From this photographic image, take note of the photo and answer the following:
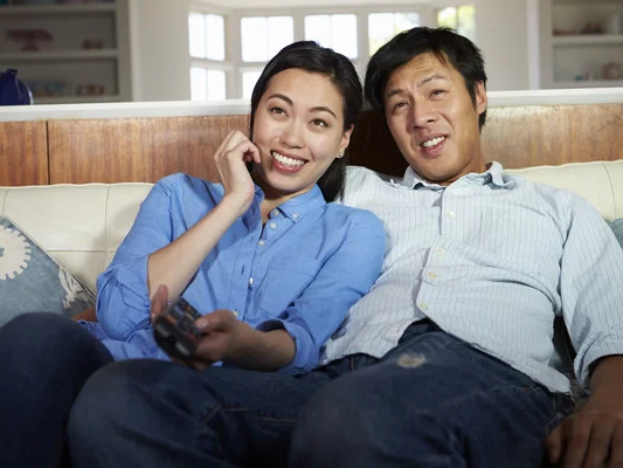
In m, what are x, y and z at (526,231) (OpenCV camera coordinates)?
(0.42, -0.01, 1.54)

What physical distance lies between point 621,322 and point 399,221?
18.3 inches

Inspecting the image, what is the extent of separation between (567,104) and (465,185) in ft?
1.98

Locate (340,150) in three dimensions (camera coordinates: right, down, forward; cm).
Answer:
(6, -17, 166)

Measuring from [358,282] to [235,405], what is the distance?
42cm

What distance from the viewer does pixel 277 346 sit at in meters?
1.25

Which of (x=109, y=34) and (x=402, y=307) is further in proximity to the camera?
(x=109, y=34)

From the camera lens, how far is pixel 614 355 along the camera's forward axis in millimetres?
1370

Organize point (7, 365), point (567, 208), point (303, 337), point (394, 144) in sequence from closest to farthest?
point (7, 365)
point (303, 337)
point (567, 208)
point (394, 144)

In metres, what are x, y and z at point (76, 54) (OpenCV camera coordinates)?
(-1.85, -1.41, 6.30)

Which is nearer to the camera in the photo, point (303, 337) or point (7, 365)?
point (7, 365)

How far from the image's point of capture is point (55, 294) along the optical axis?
1.69 metres

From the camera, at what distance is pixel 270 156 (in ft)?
5.09

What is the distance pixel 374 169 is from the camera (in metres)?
2.01

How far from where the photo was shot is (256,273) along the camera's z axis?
4.85ft

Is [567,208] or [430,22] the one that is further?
[430,22]

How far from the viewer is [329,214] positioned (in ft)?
5.16

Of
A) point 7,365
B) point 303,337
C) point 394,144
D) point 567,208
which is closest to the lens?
point 7,365

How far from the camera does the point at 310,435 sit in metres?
1.00

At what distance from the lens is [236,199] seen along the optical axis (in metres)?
1.42

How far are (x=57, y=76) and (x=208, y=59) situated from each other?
1.51 meters

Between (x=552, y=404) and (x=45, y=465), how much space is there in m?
0.80

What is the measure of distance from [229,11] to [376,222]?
657cm
